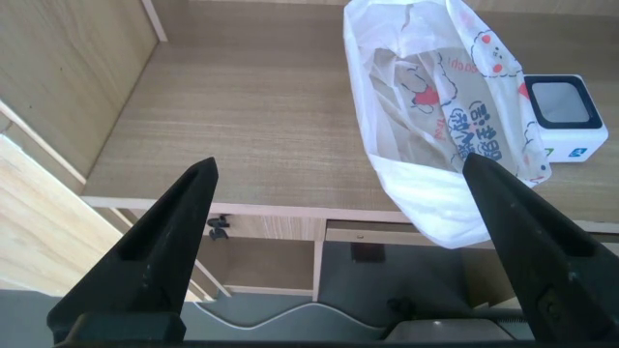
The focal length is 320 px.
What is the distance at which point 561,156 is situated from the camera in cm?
42.9

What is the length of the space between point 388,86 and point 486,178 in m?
0.43

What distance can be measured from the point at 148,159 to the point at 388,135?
1.062ft

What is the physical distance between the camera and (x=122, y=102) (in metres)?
0.48

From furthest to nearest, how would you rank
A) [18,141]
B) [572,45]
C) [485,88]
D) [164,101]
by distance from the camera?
[572,45], [164,101], [485,88], [18,141]

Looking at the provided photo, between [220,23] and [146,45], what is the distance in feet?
0.49

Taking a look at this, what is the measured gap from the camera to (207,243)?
0.76 meters

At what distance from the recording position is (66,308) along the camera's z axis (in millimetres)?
69

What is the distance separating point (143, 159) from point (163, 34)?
0.27 m

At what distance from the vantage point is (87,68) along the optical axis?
404mm

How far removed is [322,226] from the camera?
0.48 meters

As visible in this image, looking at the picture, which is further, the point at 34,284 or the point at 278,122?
the point at 34,284

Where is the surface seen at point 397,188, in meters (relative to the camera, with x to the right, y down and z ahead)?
(0.091, 0.008, 0.327)

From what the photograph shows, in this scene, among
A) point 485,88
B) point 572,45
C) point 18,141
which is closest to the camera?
point 18,141

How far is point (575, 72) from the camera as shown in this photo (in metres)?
0.56

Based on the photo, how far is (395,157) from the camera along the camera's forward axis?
1.364ft

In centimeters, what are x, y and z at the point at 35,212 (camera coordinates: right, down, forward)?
(-39.2, 4.6, 45.6)

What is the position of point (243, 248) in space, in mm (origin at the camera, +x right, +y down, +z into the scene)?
(-196, 209, 966)

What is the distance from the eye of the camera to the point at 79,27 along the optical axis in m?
0.39

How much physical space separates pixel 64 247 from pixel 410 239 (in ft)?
2.02

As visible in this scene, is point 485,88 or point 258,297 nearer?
point 485,88

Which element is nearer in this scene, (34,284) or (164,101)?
(164,101)

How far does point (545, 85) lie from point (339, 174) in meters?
0.31
